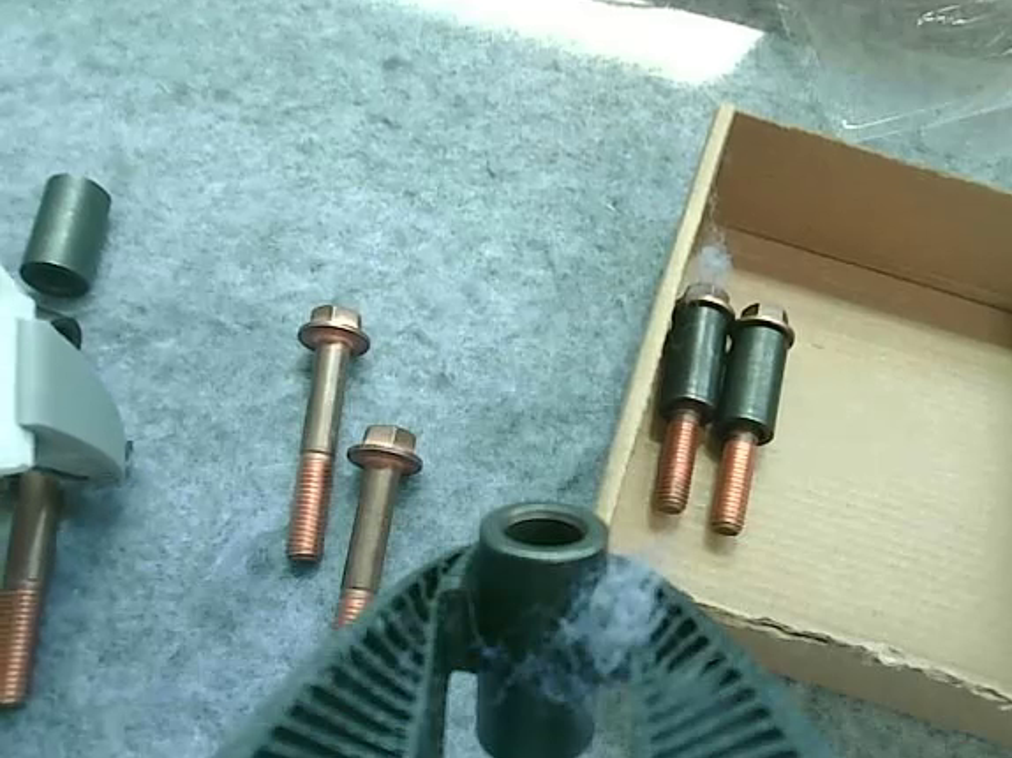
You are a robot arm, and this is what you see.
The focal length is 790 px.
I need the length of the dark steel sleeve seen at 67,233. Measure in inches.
About 1.5 in.
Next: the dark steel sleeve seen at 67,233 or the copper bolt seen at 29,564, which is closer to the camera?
The copper bolt.
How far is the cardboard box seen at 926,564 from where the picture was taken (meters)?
About 0.237 m.
